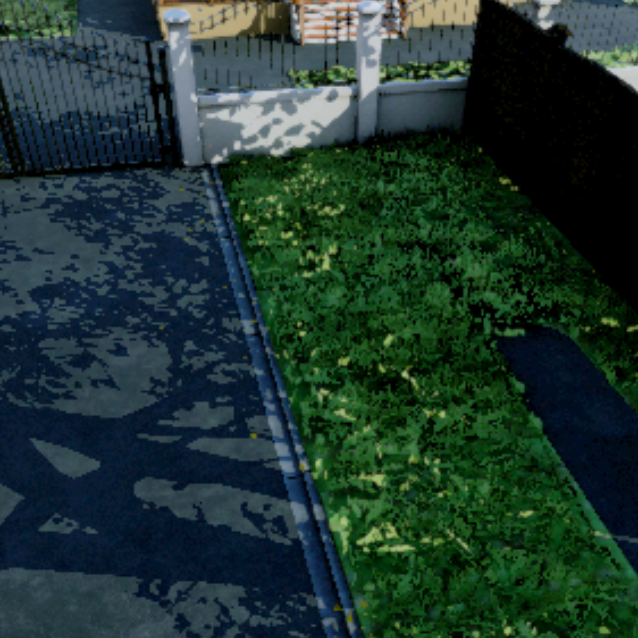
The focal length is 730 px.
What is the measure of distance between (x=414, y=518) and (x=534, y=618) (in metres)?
1.62

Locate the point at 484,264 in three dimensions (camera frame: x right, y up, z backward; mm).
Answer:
(2495, 729, -11290)

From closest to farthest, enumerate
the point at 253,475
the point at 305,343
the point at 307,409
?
the point at 253,475
the point at 307,409
the point at 305,343

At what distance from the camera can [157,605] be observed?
256 inches

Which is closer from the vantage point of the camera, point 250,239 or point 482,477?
point 482,477

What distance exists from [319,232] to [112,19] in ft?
46.0

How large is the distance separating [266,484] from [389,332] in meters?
3.07

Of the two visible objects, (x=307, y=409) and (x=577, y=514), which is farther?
(x=307, y=409)

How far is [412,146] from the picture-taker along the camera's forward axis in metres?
15.0

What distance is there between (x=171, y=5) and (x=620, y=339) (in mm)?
15900

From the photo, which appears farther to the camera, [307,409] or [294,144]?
[294,144]

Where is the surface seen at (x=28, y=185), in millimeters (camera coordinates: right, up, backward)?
(-5249, 2276, -13957)

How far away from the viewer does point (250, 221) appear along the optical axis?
12.7m

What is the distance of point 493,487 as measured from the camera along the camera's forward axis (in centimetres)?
767

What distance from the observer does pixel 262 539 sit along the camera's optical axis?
719 cm

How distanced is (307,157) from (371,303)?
490 cm

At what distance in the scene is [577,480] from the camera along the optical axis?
775 centimetres

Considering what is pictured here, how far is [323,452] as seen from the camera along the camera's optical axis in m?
8.17

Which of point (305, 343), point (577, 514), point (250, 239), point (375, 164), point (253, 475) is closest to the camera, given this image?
point (577, 514)

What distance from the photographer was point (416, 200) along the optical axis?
1331 centimetres

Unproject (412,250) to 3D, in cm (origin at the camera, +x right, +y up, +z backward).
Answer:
(146, 96, -1179)

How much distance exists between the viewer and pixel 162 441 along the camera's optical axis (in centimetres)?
838

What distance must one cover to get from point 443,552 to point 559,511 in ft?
4.44
